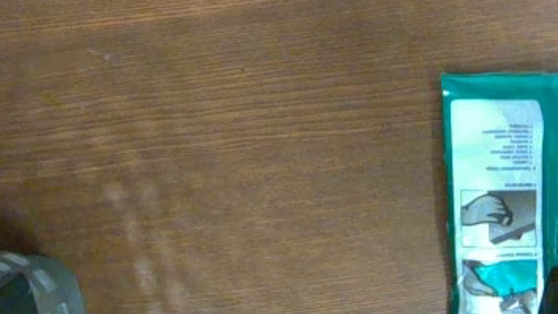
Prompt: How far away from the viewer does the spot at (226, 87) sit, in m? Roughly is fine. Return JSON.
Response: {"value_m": 0.38}

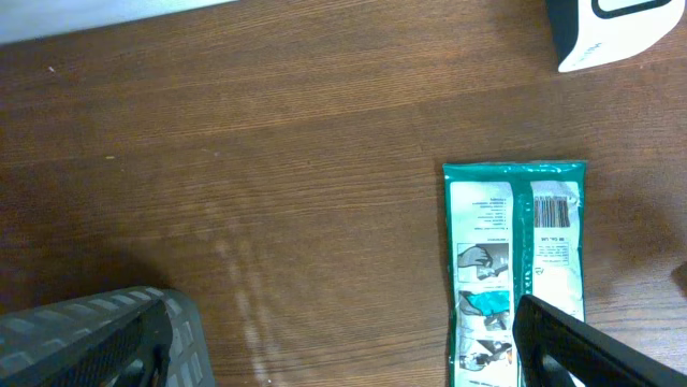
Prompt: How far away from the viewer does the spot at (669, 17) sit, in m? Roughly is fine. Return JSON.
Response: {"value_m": 0.30}

